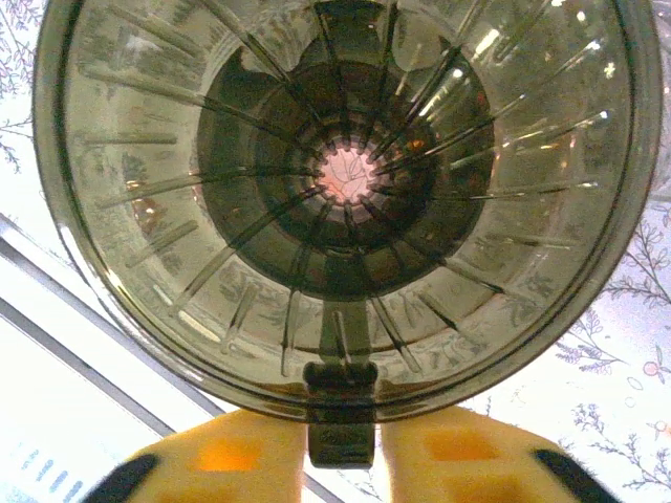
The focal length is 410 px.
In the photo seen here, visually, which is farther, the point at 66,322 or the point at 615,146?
the point at 66,322

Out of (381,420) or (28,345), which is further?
(28,345)

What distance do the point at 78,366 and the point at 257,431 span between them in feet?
0.741

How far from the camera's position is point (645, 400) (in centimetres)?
23.7

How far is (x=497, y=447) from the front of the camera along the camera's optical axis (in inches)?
2.55

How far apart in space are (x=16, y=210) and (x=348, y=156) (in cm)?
20.1

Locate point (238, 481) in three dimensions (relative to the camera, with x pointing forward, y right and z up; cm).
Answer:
(6.0, -1.5, -3.4)

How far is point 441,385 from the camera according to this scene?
0.074m

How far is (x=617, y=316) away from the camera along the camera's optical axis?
9.20 inches

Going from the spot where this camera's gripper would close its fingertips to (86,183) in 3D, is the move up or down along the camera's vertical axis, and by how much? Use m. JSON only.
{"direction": "up", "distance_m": 0.049}

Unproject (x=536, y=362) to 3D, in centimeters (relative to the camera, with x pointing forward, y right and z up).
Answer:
(23.7, 11.5, -6.5)

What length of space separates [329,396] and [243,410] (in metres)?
0.018

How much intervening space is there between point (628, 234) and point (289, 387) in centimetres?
6.7

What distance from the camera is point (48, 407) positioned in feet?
0.802

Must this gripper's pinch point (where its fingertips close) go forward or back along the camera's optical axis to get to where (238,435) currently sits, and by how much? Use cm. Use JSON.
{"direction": "back", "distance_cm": 2.2}

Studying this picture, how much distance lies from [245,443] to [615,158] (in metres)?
0.086

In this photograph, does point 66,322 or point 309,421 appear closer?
point 309,421

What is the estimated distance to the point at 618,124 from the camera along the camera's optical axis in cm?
7.5

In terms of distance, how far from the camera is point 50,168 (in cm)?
7.3

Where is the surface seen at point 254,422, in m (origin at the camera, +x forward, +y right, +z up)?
(0.075, -0.015, -0.031)

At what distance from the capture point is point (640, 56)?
0.069m

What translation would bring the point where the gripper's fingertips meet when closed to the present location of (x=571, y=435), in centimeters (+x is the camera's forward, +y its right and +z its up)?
(14.6, 13.7, -7.3)

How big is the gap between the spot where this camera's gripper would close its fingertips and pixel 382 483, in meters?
0.184

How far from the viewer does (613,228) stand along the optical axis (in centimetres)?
7.3
